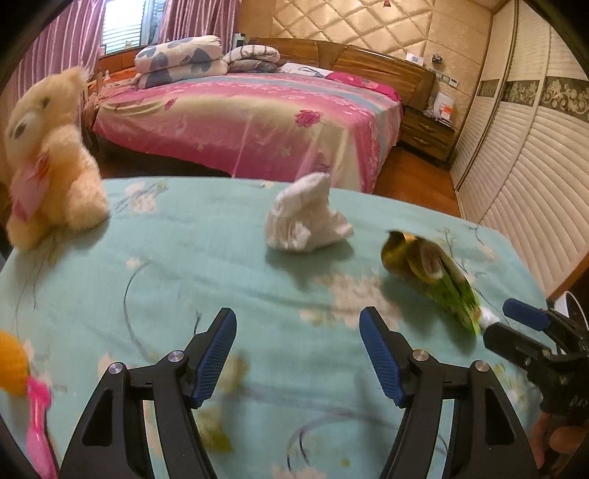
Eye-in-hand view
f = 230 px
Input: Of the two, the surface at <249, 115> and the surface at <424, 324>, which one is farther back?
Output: the surface at <249, 115>
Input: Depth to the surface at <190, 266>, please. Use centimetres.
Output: 15.9 centimeters
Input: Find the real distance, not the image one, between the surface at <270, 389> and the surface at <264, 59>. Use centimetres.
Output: 208.2 centimeters
